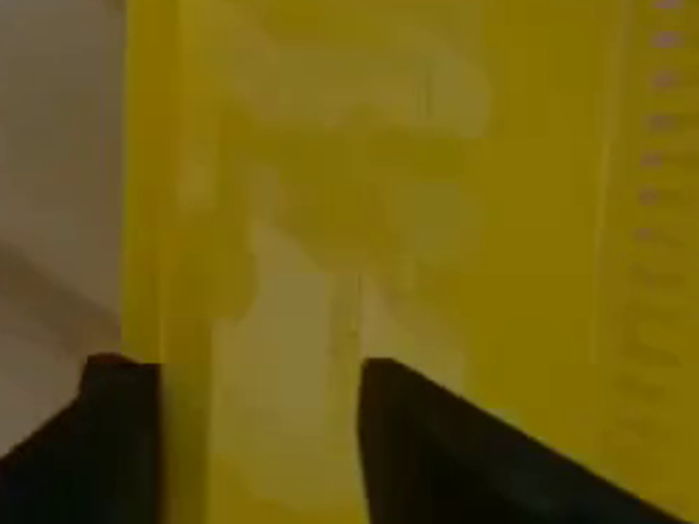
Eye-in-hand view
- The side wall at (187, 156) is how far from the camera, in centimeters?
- About 9.6 centimeters.
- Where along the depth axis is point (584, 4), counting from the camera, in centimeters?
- The depth is 17.8 centimeters.
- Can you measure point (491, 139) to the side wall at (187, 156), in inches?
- That's roughly 3.6 inches.
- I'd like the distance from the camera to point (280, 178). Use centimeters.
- 16.2 centimeters or so.
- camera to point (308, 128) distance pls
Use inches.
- Approximately 6.4 inches.
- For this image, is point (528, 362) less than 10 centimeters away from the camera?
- no
